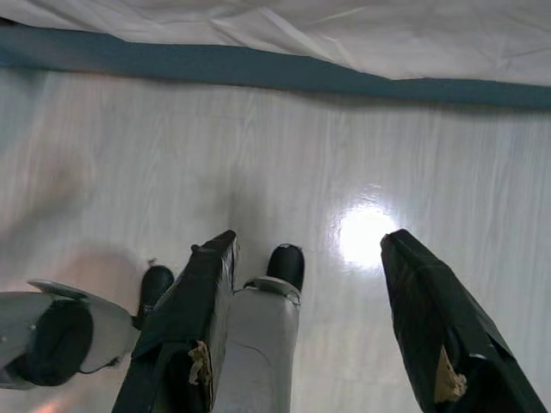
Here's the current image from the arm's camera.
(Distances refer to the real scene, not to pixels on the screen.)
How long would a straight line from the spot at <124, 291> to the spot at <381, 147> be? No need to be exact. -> 56 centimetres
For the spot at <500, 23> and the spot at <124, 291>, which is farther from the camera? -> the spot at <124, 291>
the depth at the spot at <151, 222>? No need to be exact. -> 67 centimetres
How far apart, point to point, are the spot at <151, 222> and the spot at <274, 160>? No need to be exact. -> 27 centimetres
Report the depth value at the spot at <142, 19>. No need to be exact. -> 42 centimetres
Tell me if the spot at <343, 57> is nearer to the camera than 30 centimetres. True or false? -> false
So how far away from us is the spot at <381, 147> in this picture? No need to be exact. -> 65 centimetres
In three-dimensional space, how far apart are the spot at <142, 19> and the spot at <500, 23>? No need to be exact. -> 39 centimetres
